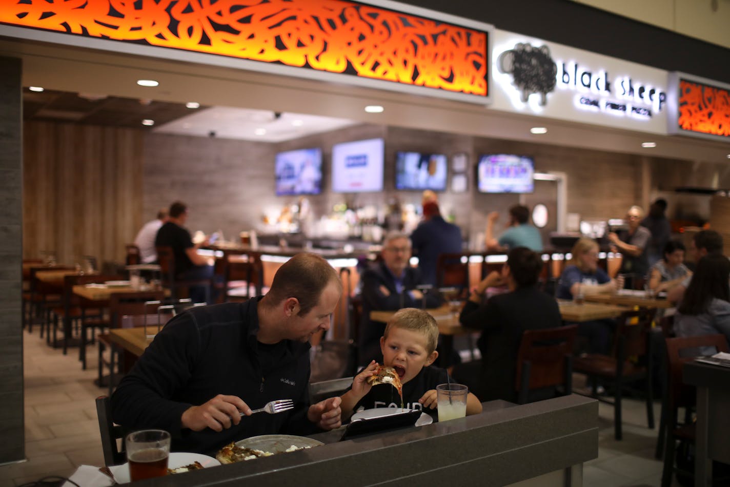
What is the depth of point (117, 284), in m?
6.246
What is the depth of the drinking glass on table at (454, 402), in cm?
179.0
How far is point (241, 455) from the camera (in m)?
1.592
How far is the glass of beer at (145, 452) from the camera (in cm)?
130.4
